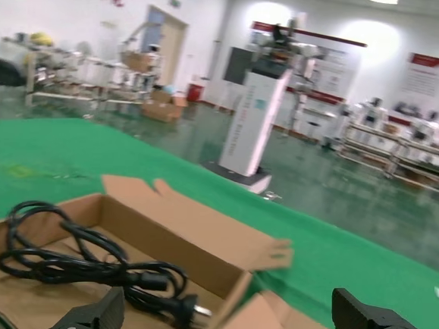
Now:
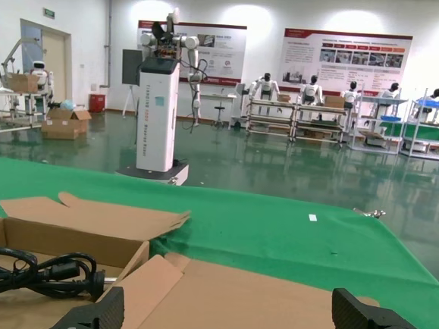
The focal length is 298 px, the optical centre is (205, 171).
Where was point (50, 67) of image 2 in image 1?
[164, 51]
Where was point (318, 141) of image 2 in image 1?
[419, 186]
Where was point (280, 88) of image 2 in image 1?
[389, 117]
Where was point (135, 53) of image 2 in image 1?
[243, 52]
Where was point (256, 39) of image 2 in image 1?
[375, 60]
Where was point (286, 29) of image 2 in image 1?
[414, 55]
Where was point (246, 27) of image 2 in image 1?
[366, 45]
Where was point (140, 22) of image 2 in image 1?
[255, 23]
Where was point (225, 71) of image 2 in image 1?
[329, 87]
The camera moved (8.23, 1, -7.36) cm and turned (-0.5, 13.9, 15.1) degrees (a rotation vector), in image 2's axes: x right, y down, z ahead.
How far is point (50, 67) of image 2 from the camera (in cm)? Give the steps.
In image 1: (164, 51)
Lens distortion: small
With the camera's turn undone = (164, 51) rotated by (0.5, -13.9, -15.1) degrees = (53, 64)
Parallax in x = 53 - 50 = 3 px, too small to triangulate
Depth by eye ≈ 595.0 cm
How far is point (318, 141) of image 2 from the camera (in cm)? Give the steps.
In image 1: (419, 186)
Lens distortion: small
With the camera's turn undone = (419, 186) rotated by (0.5, -13.9, -15.1) degrees = (322, 141)
Parallax in x = 322 - 318 = 4 px, too small to triangulate
Depth by eye ≈ 603.4 cm
